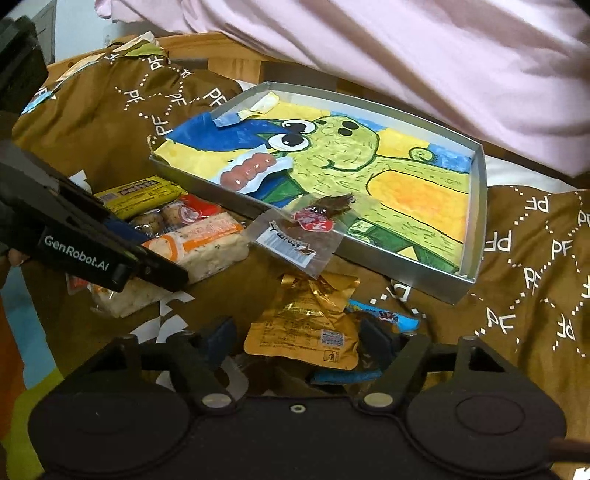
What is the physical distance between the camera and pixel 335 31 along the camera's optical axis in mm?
313

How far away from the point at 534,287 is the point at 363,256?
183 millimetres

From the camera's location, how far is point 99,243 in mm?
93

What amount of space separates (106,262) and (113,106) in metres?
0.342

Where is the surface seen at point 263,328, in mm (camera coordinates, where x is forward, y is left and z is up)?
(154, 20, -42)

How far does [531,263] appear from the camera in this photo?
0.679ft

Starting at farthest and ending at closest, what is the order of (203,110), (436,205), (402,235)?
1. (203,110)
2. (436,205)
3. (402,235)

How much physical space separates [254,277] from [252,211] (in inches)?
2.51

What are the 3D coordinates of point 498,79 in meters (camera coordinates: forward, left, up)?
(0.273, -0.309, 0.270)

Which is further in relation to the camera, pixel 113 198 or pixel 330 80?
pixel 330 80

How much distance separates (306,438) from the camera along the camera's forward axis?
0.045m

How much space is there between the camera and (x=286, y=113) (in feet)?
1.266

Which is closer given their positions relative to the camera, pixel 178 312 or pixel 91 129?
pixel 178 312

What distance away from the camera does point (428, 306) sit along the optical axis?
19.2 cm

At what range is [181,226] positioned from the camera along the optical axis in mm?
227

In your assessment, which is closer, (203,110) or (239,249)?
(239,249)

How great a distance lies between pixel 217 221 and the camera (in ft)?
0.700

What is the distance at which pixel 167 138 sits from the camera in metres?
0.288

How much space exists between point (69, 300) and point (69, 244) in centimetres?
12.0

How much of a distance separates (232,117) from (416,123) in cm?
26.4

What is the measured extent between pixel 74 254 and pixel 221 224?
0.436 ft

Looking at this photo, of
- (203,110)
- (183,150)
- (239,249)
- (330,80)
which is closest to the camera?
(239,249)

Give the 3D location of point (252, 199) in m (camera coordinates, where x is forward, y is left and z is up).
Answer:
(0.221, 0.038, 0.045)
